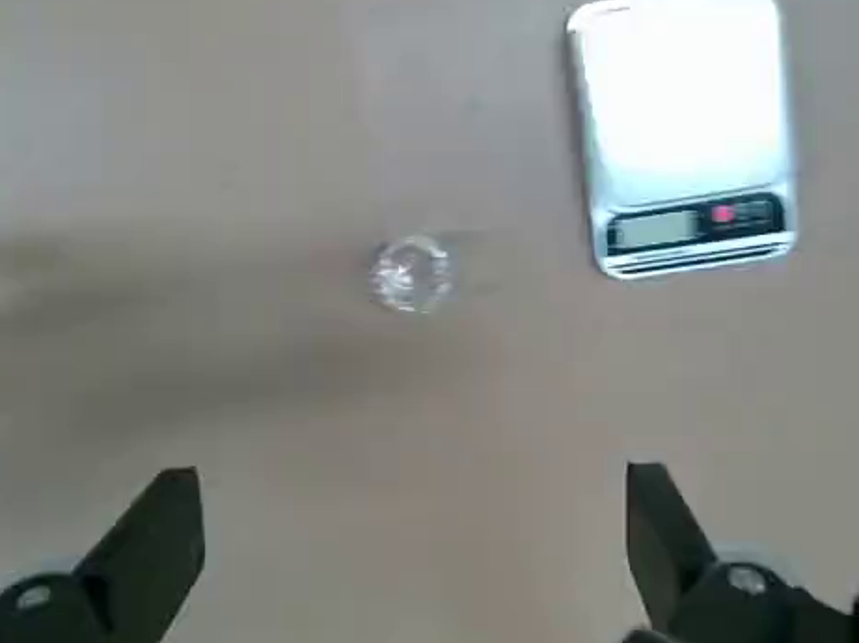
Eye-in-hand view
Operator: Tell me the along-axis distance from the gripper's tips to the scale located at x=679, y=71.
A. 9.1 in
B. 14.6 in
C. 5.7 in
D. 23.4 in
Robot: B
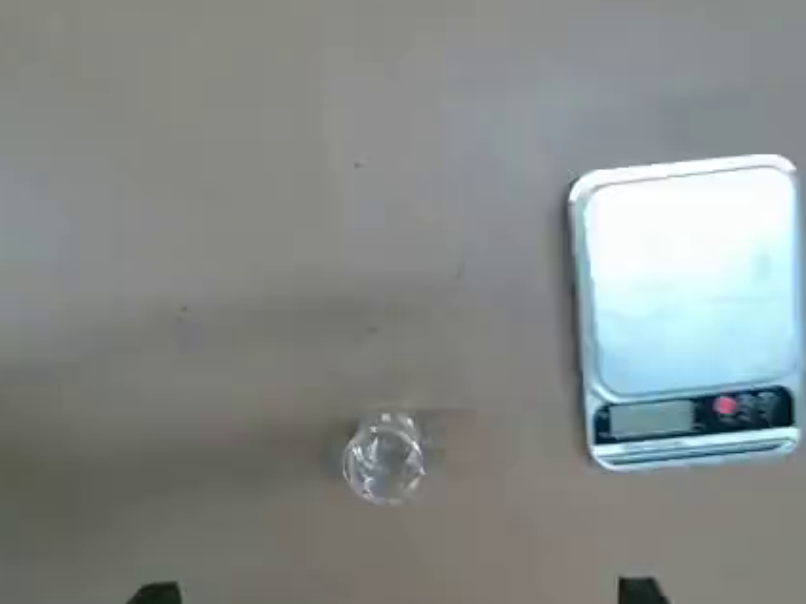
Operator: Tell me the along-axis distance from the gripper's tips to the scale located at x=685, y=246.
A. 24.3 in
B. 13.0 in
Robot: B
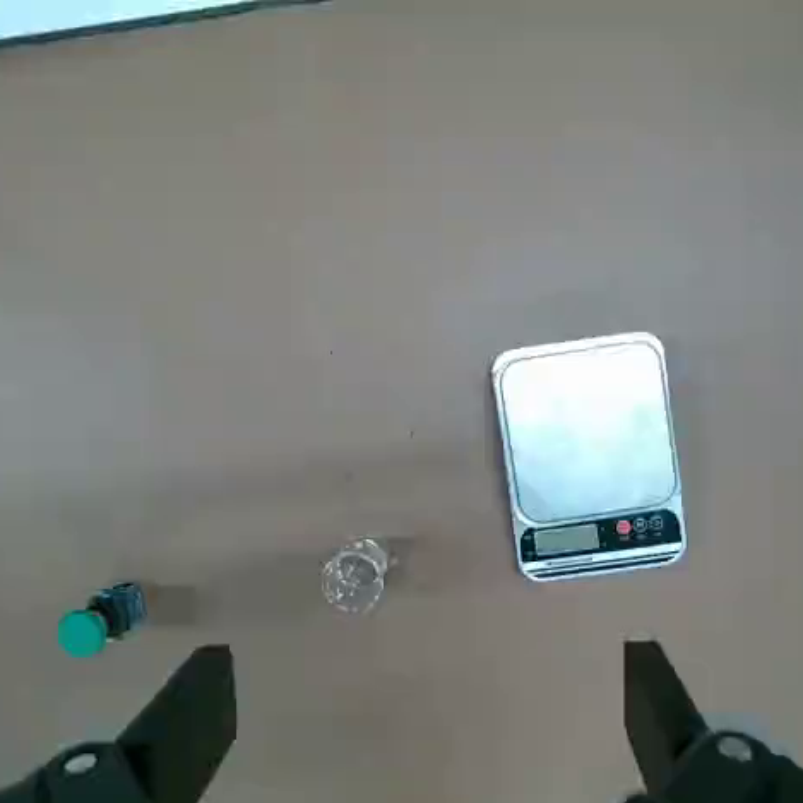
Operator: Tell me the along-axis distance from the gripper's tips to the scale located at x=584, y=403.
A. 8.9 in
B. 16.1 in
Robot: B
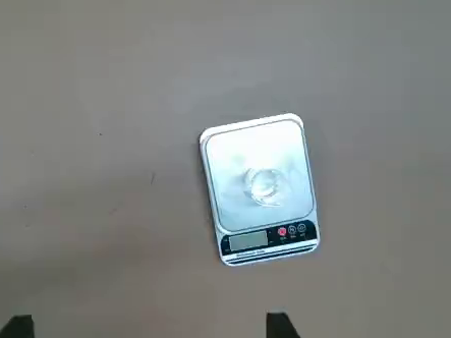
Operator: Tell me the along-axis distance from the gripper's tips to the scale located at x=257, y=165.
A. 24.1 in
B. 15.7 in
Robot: B
